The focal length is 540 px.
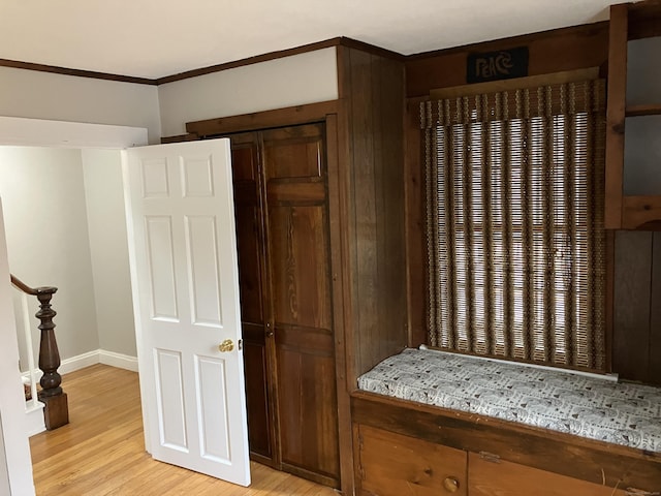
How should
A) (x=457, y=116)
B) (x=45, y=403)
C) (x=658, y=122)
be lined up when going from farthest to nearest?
(x=45, y=403) > (x=457, y=116) > (x=658, y=122)

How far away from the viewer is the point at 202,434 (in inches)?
121

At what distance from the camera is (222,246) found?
9.28 feet

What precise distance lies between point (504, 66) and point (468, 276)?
43.1 inches

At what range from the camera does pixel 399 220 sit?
3.06 m

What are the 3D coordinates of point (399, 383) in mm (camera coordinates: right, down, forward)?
(336, 664, 2648)

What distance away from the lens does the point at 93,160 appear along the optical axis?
4961 millimetres

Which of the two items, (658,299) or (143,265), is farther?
(143,265)

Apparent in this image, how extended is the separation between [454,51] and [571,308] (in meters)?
1.44

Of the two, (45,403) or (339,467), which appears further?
(45,403)

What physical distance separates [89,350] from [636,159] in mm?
4770

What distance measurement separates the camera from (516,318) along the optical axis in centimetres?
284

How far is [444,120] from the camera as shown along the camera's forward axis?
9.53 feet

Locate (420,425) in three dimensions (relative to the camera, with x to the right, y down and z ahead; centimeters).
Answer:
(42, 83, 254)

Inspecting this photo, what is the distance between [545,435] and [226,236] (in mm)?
1744

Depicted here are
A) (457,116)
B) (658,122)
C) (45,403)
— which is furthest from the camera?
(45,403)

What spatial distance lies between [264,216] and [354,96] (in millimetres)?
804

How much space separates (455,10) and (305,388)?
1.99 meters

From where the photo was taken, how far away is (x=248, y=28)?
2.29m

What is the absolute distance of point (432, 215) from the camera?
9.98ft

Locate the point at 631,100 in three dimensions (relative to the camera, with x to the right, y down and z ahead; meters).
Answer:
(1.37, -0.67, 2.47)

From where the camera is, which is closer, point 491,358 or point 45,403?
point 491,358

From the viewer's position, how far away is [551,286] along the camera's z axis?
2.72m
